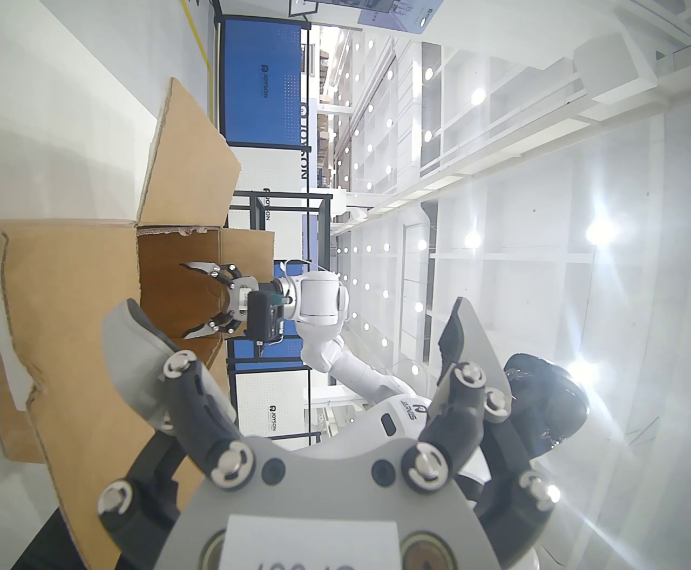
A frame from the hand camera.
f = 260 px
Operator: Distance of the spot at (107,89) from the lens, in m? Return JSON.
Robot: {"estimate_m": 0.36}
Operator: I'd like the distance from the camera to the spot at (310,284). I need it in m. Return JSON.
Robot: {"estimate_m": 0.48}
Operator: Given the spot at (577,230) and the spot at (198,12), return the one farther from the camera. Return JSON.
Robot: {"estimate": "spot at (577,230)"}
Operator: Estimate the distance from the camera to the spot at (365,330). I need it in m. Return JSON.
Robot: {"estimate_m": 7.67}
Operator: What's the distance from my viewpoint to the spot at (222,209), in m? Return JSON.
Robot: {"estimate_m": 0.44}
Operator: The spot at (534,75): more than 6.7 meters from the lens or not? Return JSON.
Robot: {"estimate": false}
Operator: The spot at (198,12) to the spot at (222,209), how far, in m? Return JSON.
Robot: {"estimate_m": 3.19}
